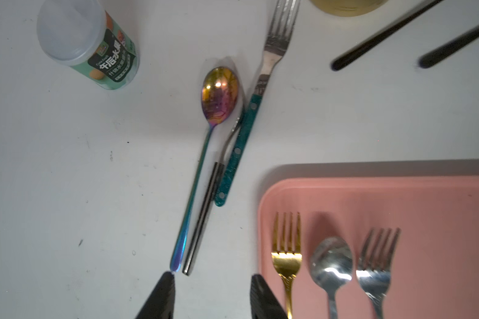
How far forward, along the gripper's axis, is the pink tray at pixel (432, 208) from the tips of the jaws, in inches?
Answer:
3.3 in
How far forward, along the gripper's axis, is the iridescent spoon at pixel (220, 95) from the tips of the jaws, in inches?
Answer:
6.0 in
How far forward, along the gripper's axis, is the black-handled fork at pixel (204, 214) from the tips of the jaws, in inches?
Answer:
4.4 in
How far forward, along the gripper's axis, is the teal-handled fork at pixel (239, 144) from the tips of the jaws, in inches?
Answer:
5.4 in
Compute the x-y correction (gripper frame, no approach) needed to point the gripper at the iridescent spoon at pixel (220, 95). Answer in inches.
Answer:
right: 0.2 in, then up: 2.1 in
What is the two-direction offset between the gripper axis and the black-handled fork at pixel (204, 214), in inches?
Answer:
left: 0.4 in, then down: 2.2 in
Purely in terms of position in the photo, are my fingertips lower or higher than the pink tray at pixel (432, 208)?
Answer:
lower
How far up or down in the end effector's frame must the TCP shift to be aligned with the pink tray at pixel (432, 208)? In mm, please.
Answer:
down: 27 mm
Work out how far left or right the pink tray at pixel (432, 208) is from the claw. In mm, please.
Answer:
right: 195 mm
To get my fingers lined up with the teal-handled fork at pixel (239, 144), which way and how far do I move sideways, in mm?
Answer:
right: 25 mm
